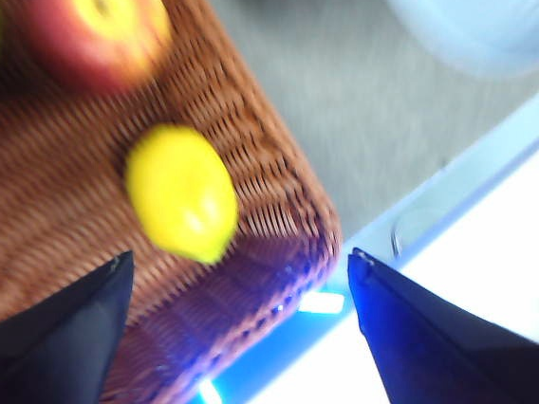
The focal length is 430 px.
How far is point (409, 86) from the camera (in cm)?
37.1
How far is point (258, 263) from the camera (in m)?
0.27
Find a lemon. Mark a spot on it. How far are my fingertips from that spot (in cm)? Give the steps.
Where the fingertips would meet: pixel (242, 264), depth ≈ 13.3 cm
Lemon: pixel (180, 192), depth ≈ 22.4 cm
Forward = object depth − fingertip depth = 22.4 − 13.3 = 9.1 cm
Right of the fingertips ≈ -3.2 cm
Down from the fingertips ≈ -1.9 cm
Total distance = √(forward² + right² + down²) = √(9.1² + (-3.2)² + (-1.9)²) = 9.8 cm
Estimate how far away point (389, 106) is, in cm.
36.0
